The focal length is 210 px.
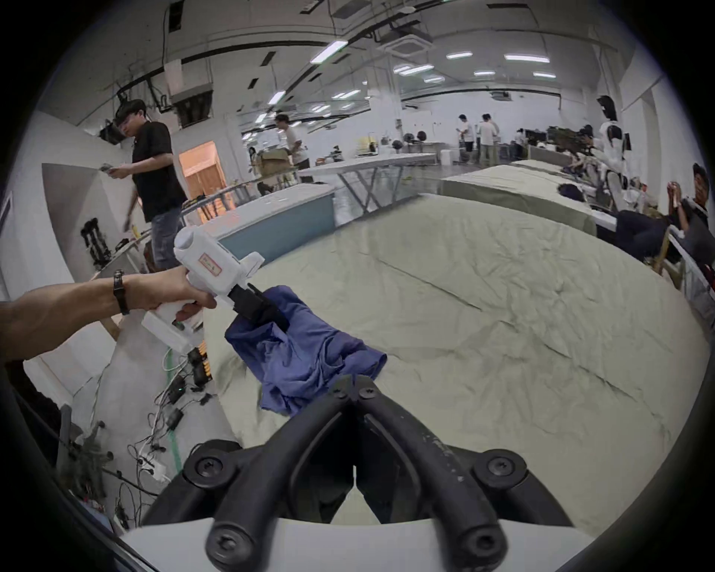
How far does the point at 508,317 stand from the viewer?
0.331 metres

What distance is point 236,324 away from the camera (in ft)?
1.032

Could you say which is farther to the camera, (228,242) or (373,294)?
(228,242)

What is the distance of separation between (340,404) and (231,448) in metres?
0.308

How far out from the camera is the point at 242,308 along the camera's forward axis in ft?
0.958

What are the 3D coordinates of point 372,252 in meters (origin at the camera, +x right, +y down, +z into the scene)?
(0.041, -0.097, 0.602)

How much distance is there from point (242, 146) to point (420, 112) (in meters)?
5.596

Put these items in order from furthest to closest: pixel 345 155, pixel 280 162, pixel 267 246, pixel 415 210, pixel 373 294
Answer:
1. pixel 345 155
2. pixel 280 162
3. pixel 415 210
4. pixel 267 246
5. pixel 373 294

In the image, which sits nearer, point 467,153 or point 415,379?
point 415,379

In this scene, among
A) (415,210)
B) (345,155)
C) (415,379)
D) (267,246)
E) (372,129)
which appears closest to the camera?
(415,379)

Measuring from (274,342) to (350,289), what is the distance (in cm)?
22.3

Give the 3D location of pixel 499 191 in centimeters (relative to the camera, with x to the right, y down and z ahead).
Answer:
(91.5, -61.1, 107.7)

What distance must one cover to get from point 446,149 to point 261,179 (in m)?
5.255

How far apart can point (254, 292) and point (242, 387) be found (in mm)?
173

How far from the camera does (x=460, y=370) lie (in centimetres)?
28.1

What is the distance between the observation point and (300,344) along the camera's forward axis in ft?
1.019

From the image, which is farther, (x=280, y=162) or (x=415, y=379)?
(x=280, y=162)

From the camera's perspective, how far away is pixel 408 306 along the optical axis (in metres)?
0.410

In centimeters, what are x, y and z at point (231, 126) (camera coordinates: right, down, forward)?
(-355.6, -448.1, 408.8)

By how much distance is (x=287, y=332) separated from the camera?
1.090 ft

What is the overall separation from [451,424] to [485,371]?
0.098 meters

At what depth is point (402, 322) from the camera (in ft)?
1.247

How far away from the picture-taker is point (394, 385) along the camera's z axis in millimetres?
287
